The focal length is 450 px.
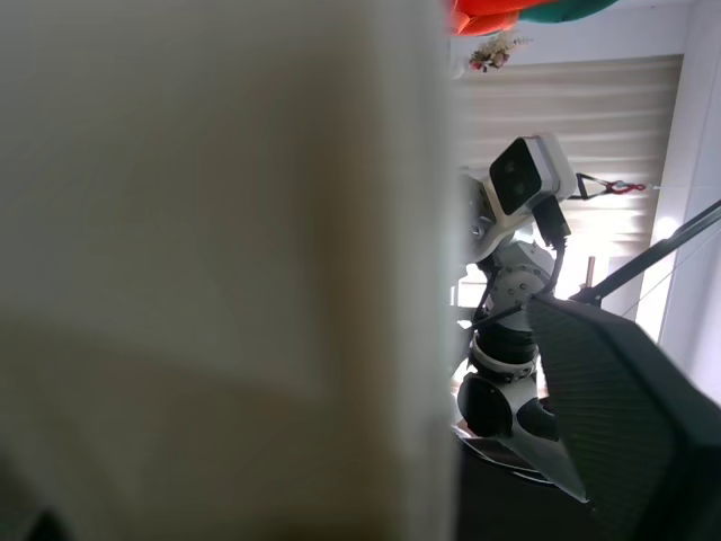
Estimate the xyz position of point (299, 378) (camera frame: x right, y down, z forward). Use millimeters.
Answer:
(-14, 23, 98)

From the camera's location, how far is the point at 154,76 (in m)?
0.08

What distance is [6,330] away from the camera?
87 millimetres

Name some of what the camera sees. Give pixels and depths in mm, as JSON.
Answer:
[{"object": "white box", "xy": [213, 272], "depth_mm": 91}]

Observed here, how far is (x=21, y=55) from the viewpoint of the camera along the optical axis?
0.262 ft

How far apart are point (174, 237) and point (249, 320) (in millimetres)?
23

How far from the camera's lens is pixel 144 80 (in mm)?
84

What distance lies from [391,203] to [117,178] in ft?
0.18

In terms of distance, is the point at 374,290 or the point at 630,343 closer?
the point at 630,343

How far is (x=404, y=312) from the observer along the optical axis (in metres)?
0.10

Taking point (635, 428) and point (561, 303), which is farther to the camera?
point (561, 303)

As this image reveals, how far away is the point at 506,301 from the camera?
1.206 feet

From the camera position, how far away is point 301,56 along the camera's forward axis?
0.290 feet

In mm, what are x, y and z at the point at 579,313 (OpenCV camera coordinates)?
(38, 7, 77)

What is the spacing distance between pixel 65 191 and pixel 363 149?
0.06m

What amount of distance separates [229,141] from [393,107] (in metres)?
0.04

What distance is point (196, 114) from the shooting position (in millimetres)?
86
